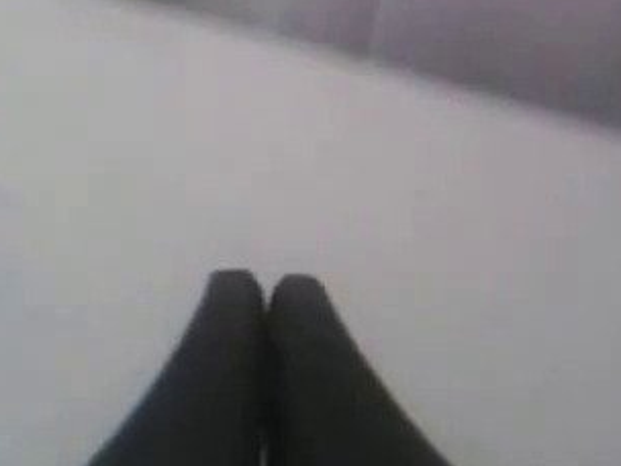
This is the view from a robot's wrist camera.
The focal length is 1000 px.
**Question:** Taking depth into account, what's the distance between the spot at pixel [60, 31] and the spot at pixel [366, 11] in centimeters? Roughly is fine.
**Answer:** I get 21 cm.

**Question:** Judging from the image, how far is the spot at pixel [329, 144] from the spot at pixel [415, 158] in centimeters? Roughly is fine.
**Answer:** 5 cm

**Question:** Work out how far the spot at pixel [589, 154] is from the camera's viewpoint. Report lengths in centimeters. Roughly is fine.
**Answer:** Approximately 62 cm.

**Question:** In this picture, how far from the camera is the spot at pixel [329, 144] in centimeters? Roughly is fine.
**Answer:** 60 cm.

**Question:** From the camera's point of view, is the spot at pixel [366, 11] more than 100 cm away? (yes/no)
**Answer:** no

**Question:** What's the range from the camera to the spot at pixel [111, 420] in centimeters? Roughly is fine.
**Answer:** The camera is 47 cm from the spot at pixel [111, 420].

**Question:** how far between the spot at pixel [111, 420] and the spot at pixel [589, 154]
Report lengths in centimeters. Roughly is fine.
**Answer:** That's roughly 33 cm.

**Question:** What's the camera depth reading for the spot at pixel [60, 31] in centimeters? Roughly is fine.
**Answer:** The camera is 63 cm from the spot at pixel [60, 31].

